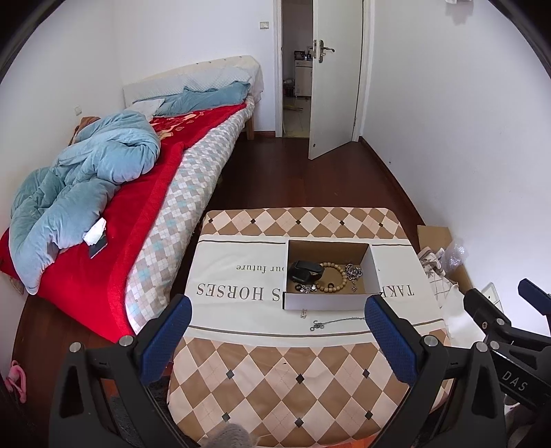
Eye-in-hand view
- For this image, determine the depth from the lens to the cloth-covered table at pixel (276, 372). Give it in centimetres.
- 31.0 centimetres
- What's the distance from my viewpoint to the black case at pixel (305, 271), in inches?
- 16.0 inches
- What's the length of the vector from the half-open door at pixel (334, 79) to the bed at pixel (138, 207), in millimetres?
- 1737 millimetres
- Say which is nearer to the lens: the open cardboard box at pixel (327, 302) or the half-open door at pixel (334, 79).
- the open cardboard box
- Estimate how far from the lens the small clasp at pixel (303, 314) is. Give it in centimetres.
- 38.8 centimetres
